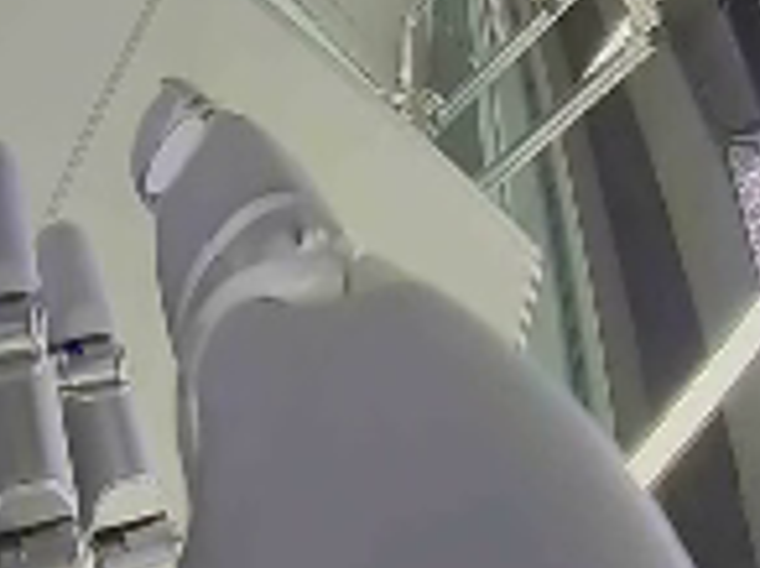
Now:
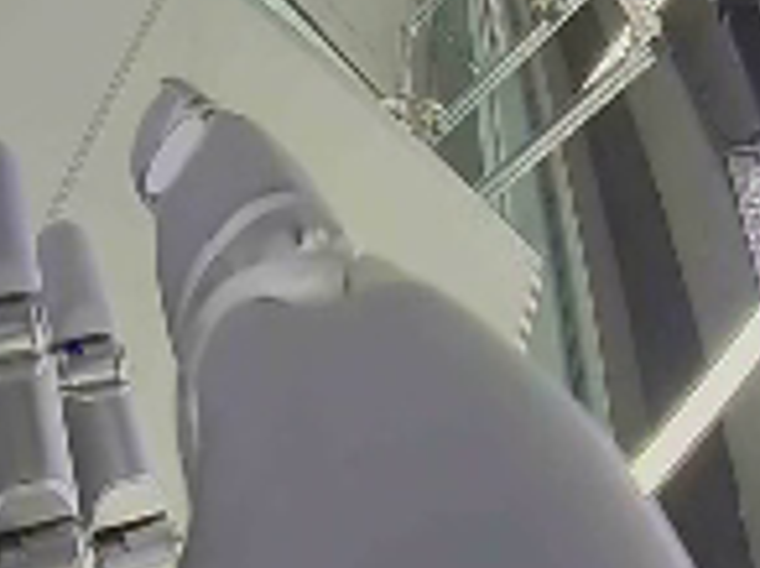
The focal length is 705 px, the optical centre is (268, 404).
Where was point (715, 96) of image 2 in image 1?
[715, 87]
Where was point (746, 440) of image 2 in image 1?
[747, 430]
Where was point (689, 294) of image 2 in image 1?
[689, 283]
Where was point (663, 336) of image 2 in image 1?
[663, 325]
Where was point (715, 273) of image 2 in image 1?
[715, 263]
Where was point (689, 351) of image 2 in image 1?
[689, 341]
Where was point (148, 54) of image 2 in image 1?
[146, 51]
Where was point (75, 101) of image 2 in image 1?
[74, 97]
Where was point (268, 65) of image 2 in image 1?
[266, 58]
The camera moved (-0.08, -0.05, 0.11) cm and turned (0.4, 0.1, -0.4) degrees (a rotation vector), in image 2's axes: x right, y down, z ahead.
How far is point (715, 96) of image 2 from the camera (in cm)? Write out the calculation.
Match in image 1: (715, 87)
Lens distortion: too large to triangulate
Depth by eye ≈ 257.2 cm
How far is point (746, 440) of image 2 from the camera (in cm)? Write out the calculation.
Match in image 1: (747, 430)
Lens distortion: too large to triangulate
Depth by eye ≈ 220.1 cm
